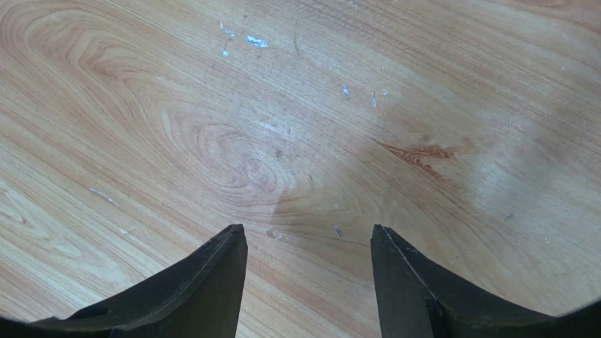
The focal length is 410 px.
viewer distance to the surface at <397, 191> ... 15.3 cm
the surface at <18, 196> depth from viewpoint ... 20.5 cm
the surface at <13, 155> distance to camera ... 20.1 cm
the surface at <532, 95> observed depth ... 13.4 cm
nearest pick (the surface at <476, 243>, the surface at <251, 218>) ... The surface at <476, 243>
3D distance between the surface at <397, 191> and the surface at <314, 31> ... 6.6 cm
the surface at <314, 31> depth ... 14.9 cm
